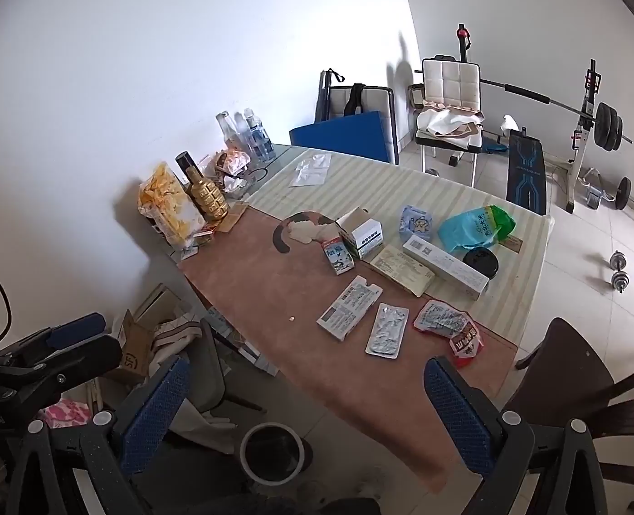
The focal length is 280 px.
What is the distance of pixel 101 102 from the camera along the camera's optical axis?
0.518m

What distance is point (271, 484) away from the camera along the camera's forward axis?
691 millimetres

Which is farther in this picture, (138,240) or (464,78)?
(464,78)

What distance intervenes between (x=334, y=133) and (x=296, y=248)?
68.2 cm

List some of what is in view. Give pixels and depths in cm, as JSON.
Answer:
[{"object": "table", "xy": [468, 364], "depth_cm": 37.6}, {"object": "chip bag", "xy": [168, 208], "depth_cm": 66.7}, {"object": "bin", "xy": [273, 453], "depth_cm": 81.2}]

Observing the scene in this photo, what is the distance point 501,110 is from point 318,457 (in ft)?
7.648

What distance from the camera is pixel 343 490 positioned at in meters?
0.721

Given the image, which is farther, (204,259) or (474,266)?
(204,259)

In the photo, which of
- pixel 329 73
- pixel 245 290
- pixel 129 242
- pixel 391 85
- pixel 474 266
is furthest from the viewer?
pixel 391 85

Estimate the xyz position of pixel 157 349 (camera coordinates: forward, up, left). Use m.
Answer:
(0.753, -0.281, 0.500)

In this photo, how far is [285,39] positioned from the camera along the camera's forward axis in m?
0.872

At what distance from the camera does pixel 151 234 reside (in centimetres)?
82.6

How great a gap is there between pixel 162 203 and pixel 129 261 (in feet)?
0.988

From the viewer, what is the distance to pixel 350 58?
1.169 metres

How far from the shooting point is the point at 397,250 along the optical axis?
0.538 m

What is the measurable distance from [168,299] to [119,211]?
371 mm

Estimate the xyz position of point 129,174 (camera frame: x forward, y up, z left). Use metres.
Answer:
(0.689, 0.262, 0.555)

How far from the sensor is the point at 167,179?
651 millimetres
